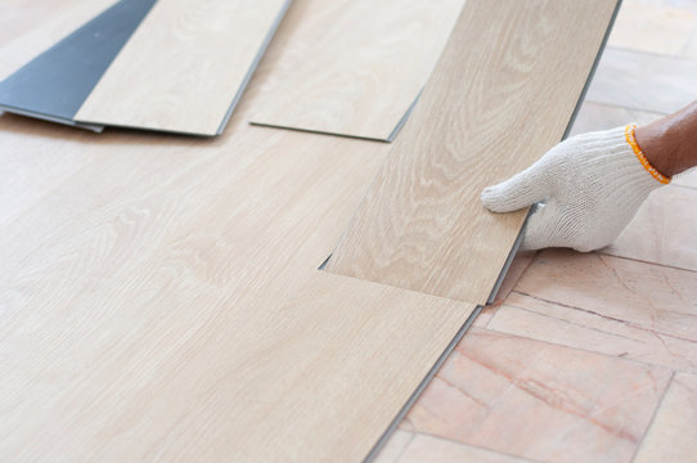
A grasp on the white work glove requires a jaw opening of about 10.7 centimeters.
